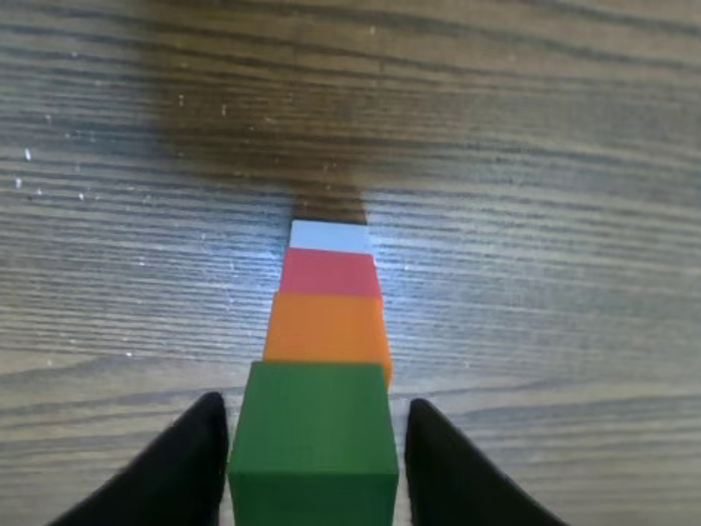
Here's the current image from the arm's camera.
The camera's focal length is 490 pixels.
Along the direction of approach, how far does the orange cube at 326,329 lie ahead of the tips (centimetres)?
1.5 cm
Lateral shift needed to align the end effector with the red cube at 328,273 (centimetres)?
right 0.3 cm
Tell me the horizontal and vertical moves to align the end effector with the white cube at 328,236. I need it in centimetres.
right 0.3 cm, then up 1.1 cm
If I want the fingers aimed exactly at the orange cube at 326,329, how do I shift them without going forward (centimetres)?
right 0.2 cm, then up 1.2 cm
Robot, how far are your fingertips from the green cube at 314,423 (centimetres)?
1.7 cm
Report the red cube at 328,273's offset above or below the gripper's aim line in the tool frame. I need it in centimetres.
up 1.3 cm
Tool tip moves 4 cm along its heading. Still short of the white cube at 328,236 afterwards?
yes
